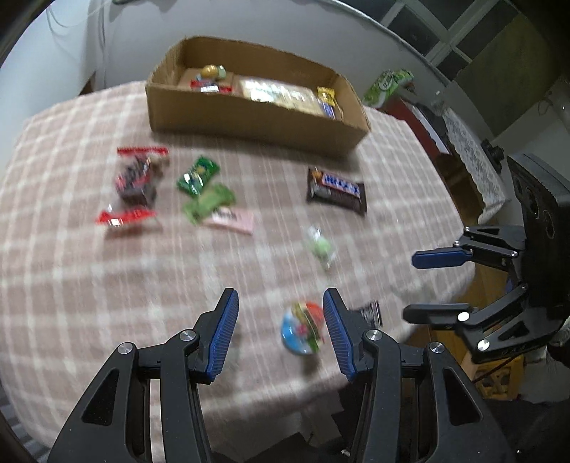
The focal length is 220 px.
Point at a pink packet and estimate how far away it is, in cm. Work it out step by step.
Pixel: (234, 219)
Edge pixels: (211, 215), (253, 223)
Span in pixels = sqrt((253 - 211)**2 + (223 - 215)**2) = 43 px
True span ~ 3.7 cm
Distance = focal length * true span / span in pixels = 220 * 3.7 / 43 = 18.9 cm
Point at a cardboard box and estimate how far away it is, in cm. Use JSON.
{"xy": [177, 108], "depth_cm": 16.8}
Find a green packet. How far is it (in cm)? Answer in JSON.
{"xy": [192, 182], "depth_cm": 18.4}
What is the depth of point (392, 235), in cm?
25.5
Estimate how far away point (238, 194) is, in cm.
20.2
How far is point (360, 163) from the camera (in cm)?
28.9
